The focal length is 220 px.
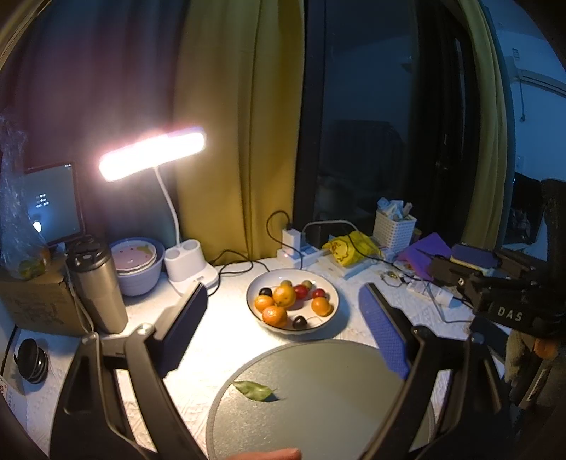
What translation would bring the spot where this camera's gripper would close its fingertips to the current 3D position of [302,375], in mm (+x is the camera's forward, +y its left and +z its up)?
(137, -30, -182)

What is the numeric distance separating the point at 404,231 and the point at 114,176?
669mm

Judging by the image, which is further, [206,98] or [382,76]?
[382,76]

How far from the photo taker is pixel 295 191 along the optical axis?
0.580m

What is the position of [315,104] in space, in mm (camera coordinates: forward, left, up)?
(501, -88, 328)

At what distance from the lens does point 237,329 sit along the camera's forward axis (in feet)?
1.143

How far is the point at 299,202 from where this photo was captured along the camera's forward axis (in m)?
0.595

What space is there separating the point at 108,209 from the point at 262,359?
1.501 ft

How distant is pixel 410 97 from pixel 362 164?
0.440 meters

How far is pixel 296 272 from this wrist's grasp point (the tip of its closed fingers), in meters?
0.352

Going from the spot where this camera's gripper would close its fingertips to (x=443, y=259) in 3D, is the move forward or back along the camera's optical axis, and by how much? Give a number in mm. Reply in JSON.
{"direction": "forward", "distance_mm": 22}

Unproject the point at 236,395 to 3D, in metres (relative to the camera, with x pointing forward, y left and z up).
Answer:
(0.229, 0.063, -0.229)

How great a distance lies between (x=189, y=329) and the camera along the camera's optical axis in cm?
8.7

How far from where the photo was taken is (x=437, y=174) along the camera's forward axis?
0.853 meters

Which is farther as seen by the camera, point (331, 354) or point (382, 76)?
point (382, 76)

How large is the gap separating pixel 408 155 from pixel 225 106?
0.825 meters

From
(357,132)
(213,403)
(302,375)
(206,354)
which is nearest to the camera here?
(213,403)

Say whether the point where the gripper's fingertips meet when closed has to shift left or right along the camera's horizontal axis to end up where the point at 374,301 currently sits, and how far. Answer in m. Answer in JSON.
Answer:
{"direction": "right", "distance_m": 0.045}

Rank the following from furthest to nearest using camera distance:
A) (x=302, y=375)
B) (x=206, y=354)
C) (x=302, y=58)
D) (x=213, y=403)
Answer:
(x=302, y=58), (x=206, y=354), (x=302, y=375), (x=213, y=403)

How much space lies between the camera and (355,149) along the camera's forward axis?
0.639m

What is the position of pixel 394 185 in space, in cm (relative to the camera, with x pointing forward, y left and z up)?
(82.4, -48.0, 18.5)

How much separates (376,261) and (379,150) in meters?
0.413

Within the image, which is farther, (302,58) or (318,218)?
(318,218)

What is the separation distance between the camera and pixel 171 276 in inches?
16.61

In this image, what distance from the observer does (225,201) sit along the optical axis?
446 mm

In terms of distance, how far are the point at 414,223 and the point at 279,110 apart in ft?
1.568

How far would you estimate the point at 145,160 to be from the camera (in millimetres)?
239
